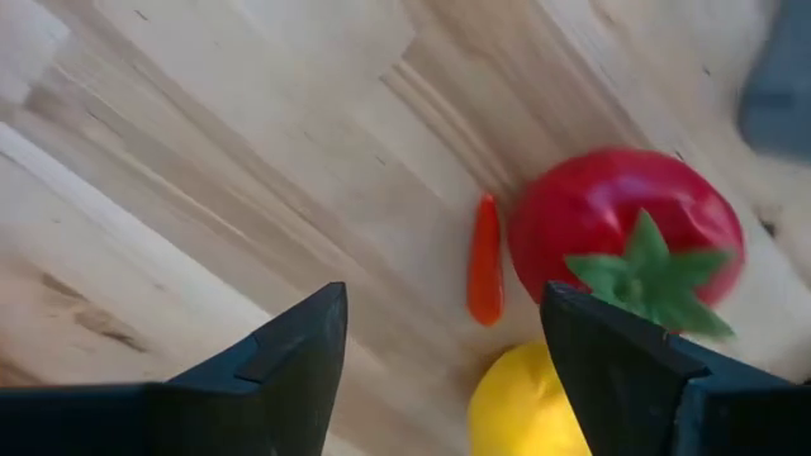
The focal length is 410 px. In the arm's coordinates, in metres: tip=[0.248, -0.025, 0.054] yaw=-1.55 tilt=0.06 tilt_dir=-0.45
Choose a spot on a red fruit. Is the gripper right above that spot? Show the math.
Red fruit: at (619, 243)
Where the gripper would land: (434, 226)
Gap right in the picture: about 0.048 m
Gap up in the picture: about 0.012 m, ignoring height (the point only appears below the landing spot because of the viewpoint)
Picture right, in the arm's axes = (cos(yaw), sin(yaw)) = (cos(-1.55), sin(-1.55)) = (0.021, -1.000)
Picture up, in the arm's axes = (-sin(yaw), cos(yaw)) = (1.000, 0.021)
Move = gap right * picture right + gap up * picture up = 0.048 * (0.021, -1.000) + 0.012 * (1.000, 0.021) = (0.013, -0.048) m
Goal = tip + move = (0.248, -0.025) + (0.013, -0.048) = (0.261, -0.073) m
Length of the move = sqrt(0.013^2 + (-0.048)^2) = 0.050 m
Lined up (within 0.02 m)? 0.050 >= 0.02, so no
